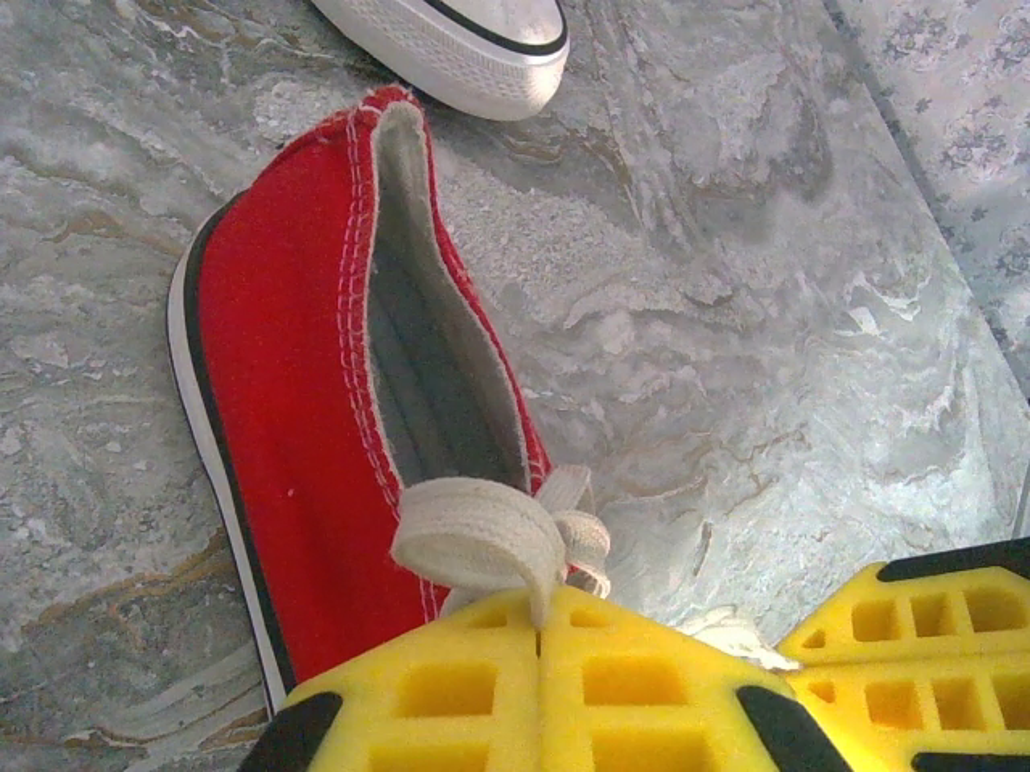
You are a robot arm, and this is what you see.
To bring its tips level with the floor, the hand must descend 9 cm.
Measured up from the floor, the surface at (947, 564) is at 10 cm.
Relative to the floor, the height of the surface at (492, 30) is 4 cm.
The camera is 17 cm above the floor.
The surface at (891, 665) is 9 cm above the floor.
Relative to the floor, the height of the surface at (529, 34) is 4 cm.
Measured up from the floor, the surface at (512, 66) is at 4 cm.
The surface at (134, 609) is 0 cm above the floor.
